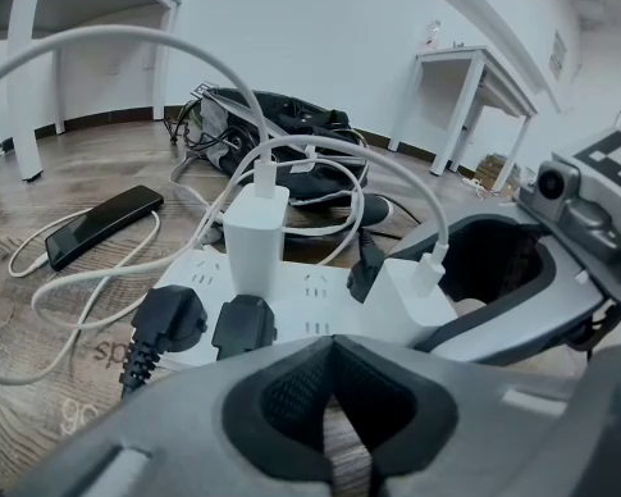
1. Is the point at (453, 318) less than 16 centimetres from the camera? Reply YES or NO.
YES
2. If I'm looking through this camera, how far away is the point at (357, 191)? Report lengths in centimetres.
15.9
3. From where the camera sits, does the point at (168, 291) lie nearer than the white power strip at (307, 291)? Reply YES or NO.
YES
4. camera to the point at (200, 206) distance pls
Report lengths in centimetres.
26.1
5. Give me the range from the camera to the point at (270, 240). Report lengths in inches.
3.7
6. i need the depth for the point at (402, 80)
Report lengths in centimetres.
99.1
